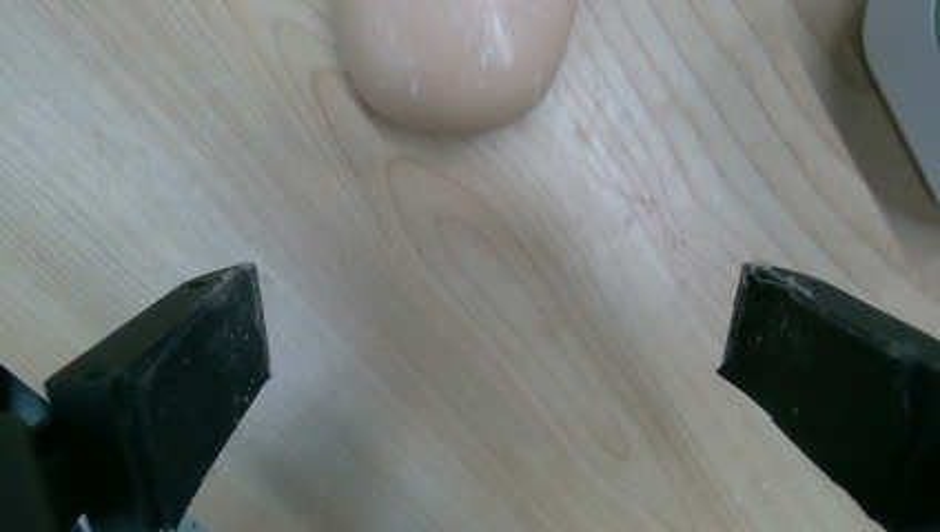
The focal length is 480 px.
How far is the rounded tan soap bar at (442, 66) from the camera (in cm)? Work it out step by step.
Actual span ~ 5.1 cm
Edges: (349, 66), (557, 66)
Span in pixels = 557 - 349 = 208 px
Depth = focal length * actual span / span in pixels = 480 * 5.1 / 208 = 11.8 cm
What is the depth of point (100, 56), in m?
0.124
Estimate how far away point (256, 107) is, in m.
0.130
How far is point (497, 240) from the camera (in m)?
0.144
